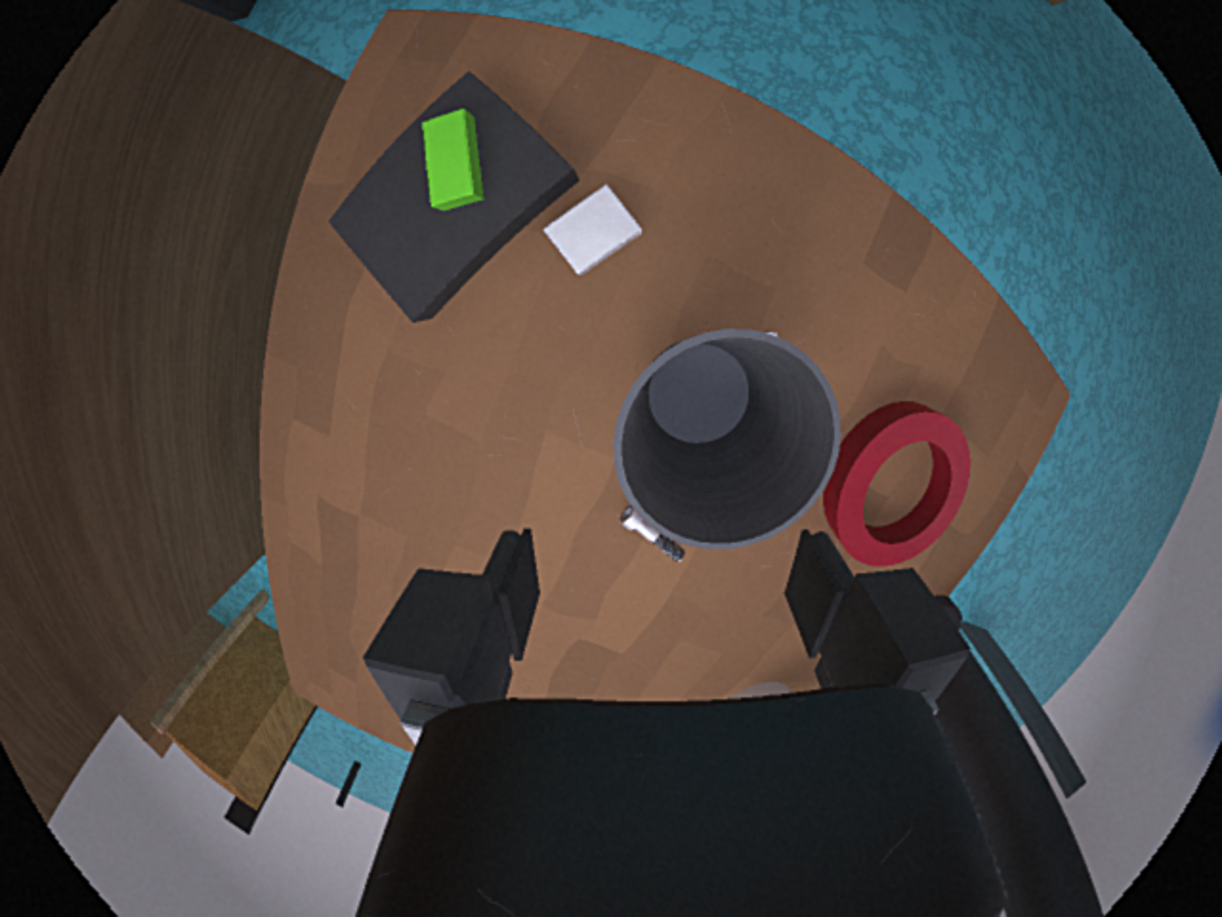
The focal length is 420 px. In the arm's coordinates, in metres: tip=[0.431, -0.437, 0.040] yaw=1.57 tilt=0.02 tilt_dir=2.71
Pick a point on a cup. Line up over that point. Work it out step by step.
Cup: pixel (726, 438)
Where the gripper would land: (649, 426)
Error right in the picture: about 0.045 m
Error up in the picture: about -0.011 m
Picture right, in the arm's axes = (cos(yaw), sin(yaw)) = (cos(1.57), sin(1.57)) = (0.001, 1.000)
Picture up, in the arm's axes = (-sin(yaw), cos(yaw)) = (-1.000, 0.001)
Move = error right * picture right + error up * picture up = 0.045 * (0.001, 1.000) + (-0.011) * (-1.000, 0.001) = (0.011, 0.045) m
Target = tip + move = (0.431, -0.437) + (0.011, 0.045) = (0.442, -0.392) m
Length of the move = sqrt(0.011^2 + 0.045^2) = 0.046 m
Lined up already (within 0.02 m)? 0.046 >= 0.02, so no
